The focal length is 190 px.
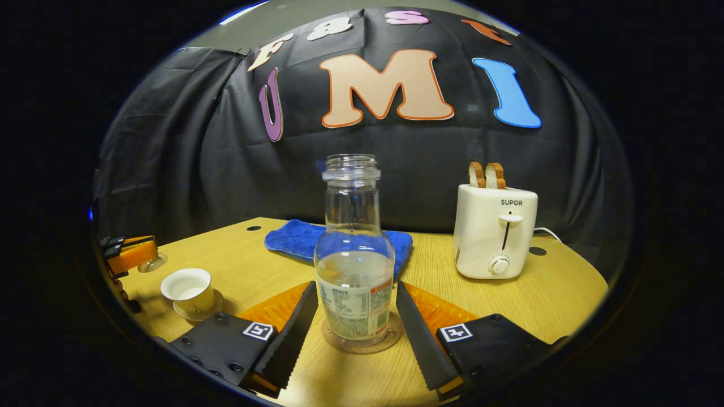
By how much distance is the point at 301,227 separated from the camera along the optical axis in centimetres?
51.9

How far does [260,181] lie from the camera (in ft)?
2.36

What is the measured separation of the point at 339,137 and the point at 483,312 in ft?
1.91

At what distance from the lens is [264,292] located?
0.774 feet

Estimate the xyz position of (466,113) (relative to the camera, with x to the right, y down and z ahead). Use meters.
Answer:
(0.274, -0.281, 0.357)

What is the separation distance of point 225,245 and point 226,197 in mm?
565

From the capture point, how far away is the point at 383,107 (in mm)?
430

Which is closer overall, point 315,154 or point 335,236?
point 335,236

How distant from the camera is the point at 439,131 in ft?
1.32

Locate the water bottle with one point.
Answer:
[354,265]

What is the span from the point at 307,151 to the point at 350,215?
543 millimetres

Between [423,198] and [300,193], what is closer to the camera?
[423,198]

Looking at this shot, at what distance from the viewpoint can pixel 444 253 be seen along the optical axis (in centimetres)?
37.7

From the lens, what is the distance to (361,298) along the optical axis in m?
0.11

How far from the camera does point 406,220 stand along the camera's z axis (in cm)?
52.3

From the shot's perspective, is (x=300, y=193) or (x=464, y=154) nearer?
(x=464, y=154)

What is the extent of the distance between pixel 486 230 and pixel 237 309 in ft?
1.29

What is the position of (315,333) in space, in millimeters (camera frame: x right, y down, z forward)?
(-55, 167, 160)
